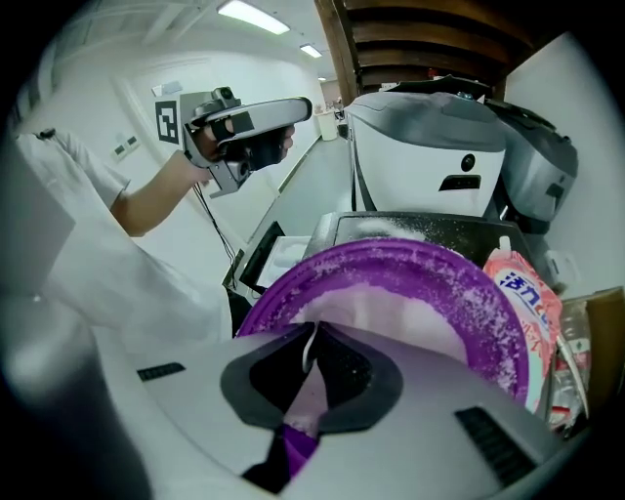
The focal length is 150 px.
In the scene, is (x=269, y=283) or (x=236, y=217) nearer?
(x=269, y=283)

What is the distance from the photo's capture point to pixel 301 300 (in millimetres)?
122

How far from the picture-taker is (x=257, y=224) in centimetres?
208.8

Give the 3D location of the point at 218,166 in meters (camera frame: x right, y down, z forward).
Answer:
(-0.128, -0.109, 0.157)

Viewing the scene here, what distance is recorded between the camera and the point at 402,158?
318mm

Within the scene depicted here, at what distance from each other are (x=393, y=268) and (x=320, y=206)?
1926 mm

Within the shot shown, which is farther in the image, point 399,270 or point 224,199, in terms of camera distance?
point 224,199

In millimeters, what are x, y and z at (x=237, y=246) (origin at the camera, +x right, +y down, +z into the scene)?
(-1030, -43, 1805)

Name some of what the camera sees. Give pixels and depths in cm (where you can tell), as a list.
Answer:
- purple bowl (489, 302)
- white detergent drawer (281, 256): 39.9 cm

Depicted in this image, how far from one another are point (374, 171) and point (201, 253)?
69.11 inches

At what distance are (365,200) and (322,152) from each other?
3409mm

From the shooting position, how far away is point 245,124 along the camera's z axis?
4.43 inches

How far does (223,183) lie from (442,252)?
252mm

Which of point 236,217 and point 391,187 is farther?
point 236,217

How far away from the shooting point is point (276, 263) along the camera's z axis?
388mm

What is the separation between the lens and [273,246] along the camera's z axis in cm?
42.2

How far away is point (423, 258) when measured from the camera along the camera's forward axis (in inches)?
3.30

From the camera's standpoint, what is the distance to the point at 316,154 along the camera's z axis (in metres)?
3.193
